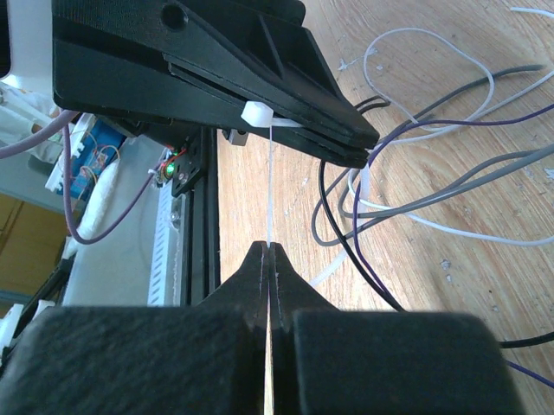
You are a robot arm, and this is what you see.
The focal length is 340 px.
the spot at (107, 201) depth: 0.707 meters
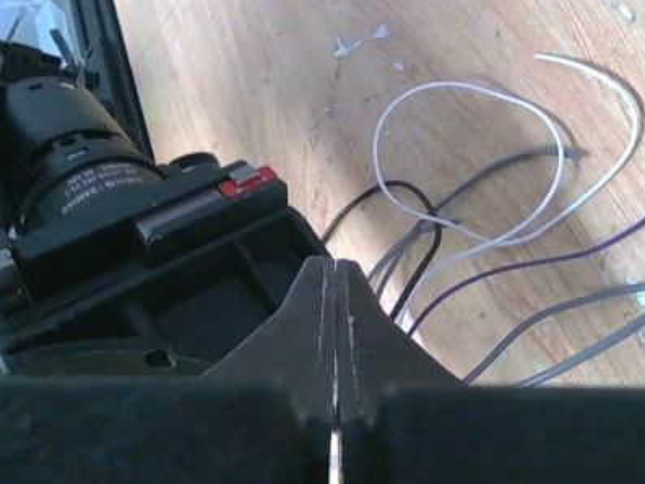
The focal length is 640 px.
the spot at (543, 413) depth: 0.032 meters
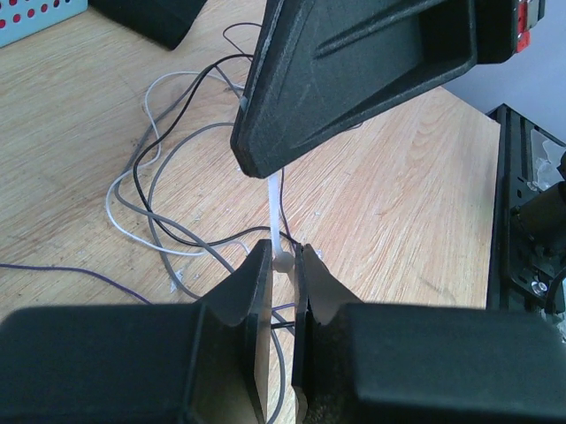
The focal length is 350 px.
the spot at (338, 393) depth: 0.045 meters
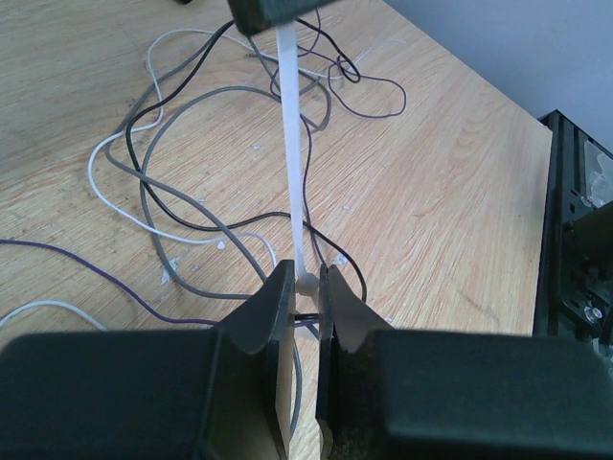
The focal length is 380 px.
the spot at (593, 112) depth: 0.586 meters
